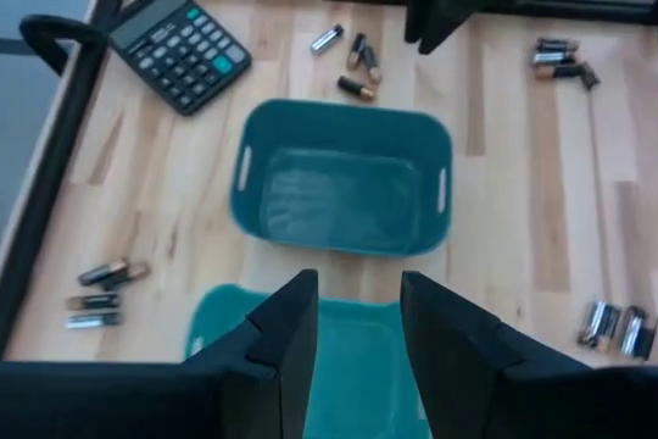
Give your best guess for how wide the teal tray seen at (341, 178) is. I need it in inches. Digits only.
8.2
